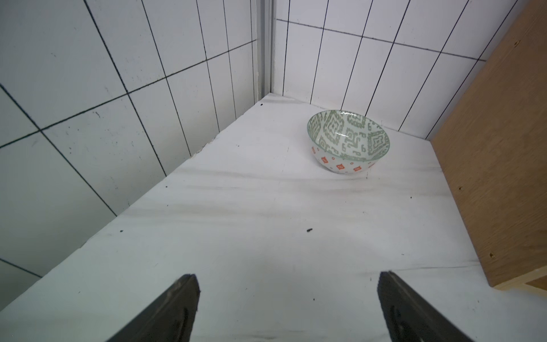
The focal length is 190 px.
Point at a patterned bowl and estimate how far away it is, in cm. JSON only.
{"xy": [349, 144], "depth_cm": 31.5}
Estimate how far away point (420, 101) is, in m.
0.38
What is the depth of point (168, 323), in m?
0.07
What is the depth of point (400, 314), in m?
0.07
